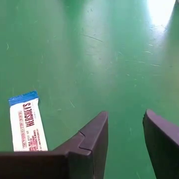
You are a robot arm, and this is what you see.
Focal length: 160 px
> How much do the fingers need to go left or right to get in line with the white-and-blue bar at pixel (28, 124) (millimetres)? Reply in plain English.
The off-center distance of the white-and-blue bar at pixel (28, 124) from the gripper centerline is 103 millimetres to the left.
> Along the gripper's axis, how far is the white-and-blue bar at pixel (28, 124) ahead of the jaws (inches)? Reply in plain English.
Along the gripper's pointing direction, the white-and-blue bar at pixel (28, 124) lies ahead of the fingertips by 2 inches.
